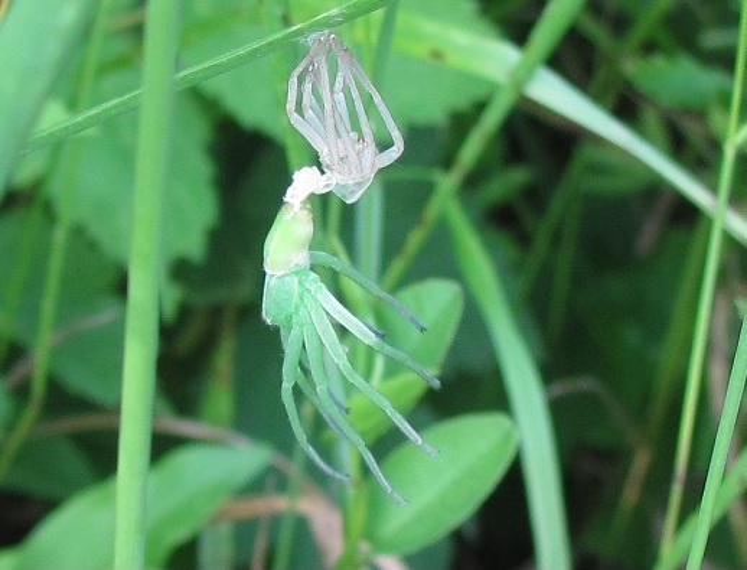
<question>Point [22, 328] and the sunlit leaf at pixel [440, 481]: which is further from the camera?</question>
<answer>point [22, 328]</answer>
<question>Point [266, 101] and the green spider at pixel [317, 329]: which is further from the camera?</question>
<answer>point [266, 101]</answer>
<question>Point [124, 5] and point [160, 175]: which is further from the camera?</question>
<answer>point [124, 5]</answer>
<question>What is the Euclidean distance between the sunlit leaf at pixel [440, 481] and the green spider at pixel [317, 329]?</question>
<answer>0.027 metres</answer>
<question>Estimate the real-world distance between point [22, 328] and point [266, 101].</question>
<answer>0.050 metres</answer>
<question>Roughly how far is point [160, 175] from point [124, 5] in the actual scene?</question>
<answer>0.124 metres</answer>
